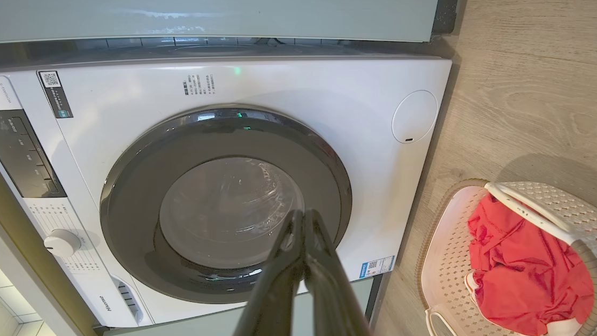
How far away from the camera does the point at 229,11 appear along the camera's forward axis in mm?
403

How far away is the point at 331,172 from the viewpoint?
1.705ft

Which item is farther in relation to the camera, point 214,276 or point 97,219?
point 214,276

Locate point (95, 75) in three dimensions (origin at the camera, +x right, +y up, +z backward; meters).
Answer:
(-0.304, 0.138, -0.388)

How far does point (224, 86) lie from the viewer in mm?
434

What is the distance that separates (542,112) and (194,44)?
22.64 inches

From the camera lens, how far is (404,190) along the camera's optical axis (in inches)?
25.68

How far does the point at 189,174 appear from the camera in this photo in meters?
0.49

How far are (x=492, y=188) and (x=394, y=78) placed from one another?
10.72 inches

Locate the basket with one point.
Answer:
[596, 211]

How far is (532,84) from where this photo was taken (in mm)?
411

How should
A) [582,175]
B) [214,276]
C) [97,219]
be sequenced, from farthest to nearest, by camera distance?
[214,276]
[97,219]
[582,175]

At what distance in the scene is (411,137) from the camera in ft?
1.90

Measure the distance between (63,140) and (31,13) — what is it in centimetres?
18.4

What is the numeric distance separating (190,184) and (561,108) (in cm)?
62.8

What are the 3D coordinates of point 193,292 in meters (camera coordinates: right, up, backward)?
(-0.234, -0.278, -0.579)

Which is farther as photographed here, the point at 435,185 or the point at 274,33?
the point at 435,185

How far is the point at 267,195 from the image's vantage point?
578 millimetres
